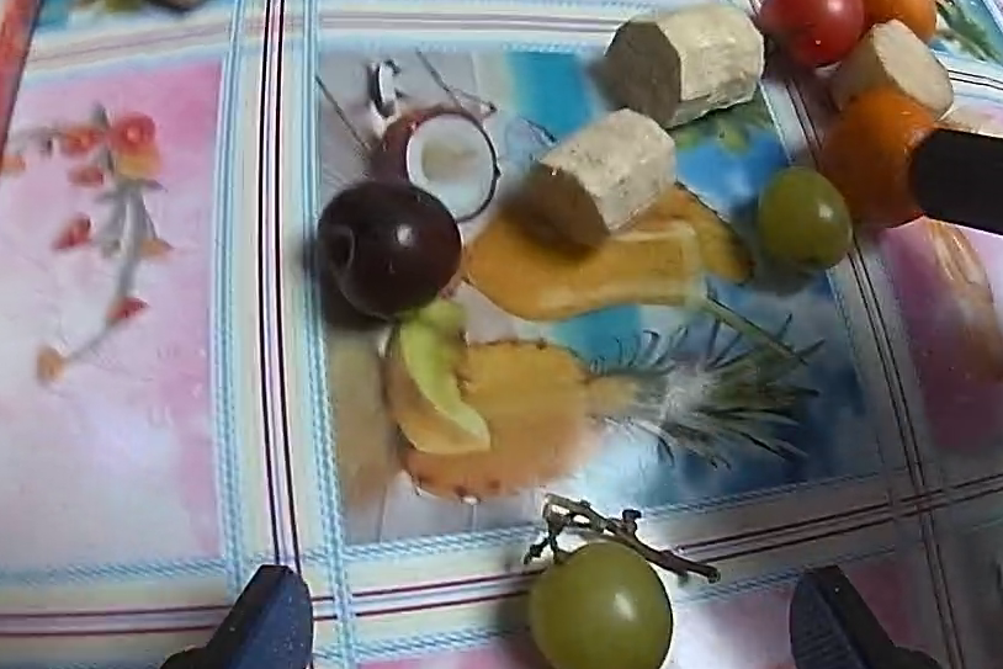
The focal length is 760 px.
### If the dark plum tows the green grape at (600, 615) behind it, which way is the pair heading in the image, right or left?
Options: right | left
left

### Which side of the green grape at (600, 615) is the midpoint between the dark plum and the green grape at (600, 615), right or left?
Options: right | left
left

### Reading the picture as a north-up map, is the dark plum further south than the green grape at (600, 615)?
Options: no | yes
no

